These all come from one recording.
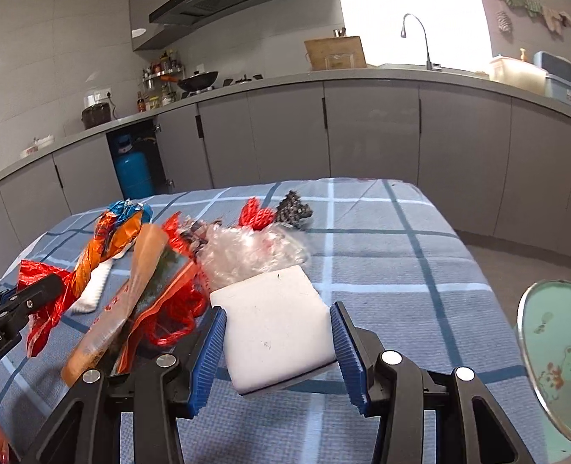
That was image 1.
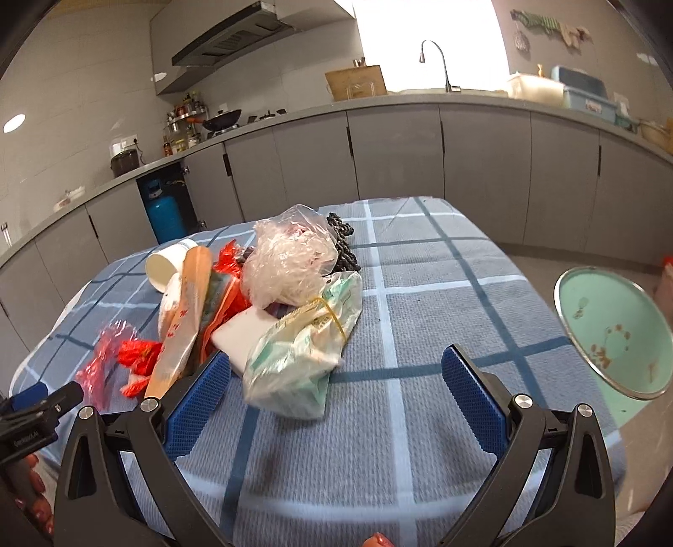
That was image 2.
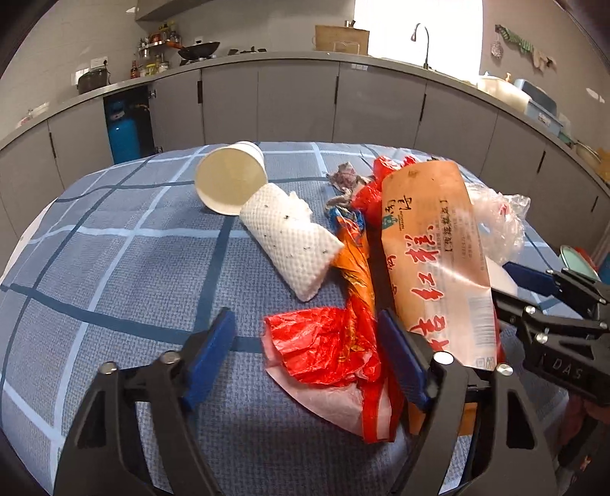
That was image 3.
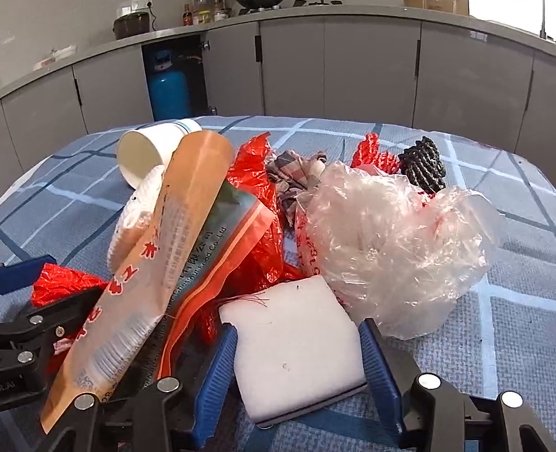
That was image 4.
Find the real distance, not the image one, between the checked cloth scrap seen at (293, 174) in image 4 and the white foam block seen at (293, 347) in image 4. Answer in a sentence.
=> The actual distance between the checked cloth scrap seen at (293, 174) in image 4 and the white foam block seen at (293, 347) in image 4 is close to 14.4 centimeters.
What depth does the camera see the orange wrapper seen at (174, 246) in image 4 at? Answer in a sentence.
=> The orange wrapper seen at (174, 246) in image 4 lies at roughly 11.2 centimeters from the camera.
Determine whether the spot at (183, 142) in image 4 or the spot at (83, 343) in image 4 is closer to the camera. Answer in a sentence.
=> Between the spot at (183, 142) in image 4 and the spot at (83, 343) in image 4, the one more in the foreground is the spot at (83, 343) in image 4.
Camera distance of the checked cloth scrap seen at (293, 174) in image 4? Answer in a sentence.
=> The checked cloth scrap seen at (293, 174) in image 4 lies at roughly 22.5 centimeters from the camera.
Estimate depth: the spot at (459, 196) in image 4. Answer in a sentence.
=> The spot at (459, 196) in image 4 lies at roughly 11.7 centimeters from the camera.
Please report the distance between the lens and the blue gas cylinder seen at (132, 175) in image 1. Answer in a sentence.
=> The depth of the blue gas cylinder seen at (132, 175) in image 1 is 162.8 centimeters.
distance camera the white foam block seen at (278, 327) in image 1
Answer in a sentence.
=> The camera sees the white foam block seen at (278, 327) in image 1 at a depth of 11.1 centimeters.
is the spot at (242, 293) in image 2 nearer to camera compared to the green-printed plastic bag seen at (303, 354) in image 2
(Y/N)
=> N
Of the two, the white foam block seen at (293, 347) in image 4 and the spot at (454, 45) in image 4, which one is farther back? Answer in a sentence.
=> Depth comparison of the white foam block seen at (293, 347) in image 4 and the spot at (454, 45) in image 4: the farther is the spot at (454, 45) in image 4.
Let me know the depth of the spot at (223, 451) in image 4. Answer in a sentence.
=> The camera depth at the spot at (223, 451) in image 4 is 9.6 centimeters.
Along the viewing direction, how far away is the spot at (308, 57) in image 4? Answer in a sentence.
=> The distance between the lens and the spot at (308, 57) in image 4 is 119.9 centimeters.
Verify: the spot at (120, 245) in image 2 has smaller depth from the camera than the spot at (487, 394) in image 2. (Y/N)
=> N
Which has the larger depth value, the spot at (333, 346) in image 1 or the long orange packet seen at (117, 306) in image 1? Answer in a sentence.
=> Measured from the camera, the farther of the spot at (333, 346) in image 1 and the long orange packet seen at (117, 306) in image 1 is the long orange packet seen at (117, 306) in image 1.
